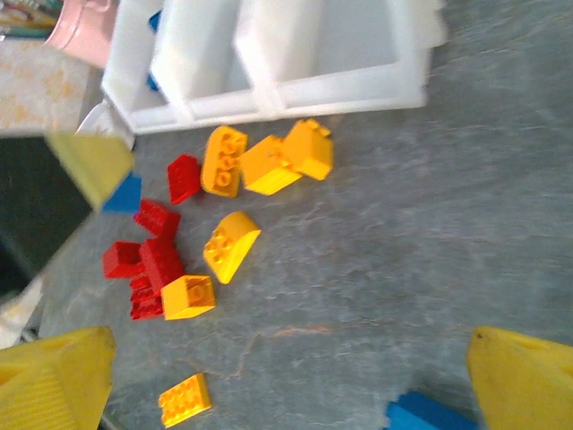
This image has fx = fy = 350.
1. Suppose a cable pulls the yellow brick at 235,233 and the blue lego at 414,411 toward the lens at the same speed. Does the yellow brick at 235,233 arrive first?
No.
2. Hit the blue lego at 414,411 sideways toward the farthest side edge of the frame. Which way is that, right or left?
Left.
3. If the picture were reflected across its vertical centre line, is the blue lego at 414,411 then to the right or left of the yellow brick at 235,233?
Left.
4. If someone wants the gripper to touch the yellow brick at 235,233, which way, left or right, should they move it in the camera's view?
Left.
